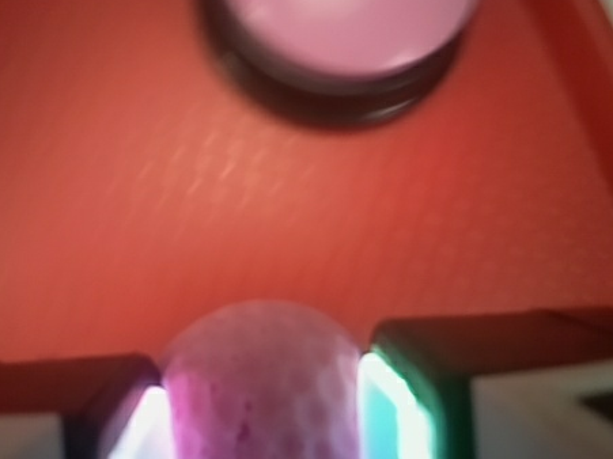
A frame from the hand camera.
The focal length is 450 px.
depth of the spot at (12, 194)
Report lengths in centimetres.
13.4 centimetres

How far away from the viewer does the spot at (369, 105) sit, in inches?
5.3 inches

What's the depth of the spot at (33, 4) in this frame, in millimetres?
134 millimetres

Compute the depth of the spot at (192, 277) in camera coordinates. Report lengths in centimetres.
14.3 centimetres

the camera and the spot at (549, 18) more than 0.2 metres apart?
nope

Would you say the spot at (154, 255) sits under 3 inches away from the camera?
nope

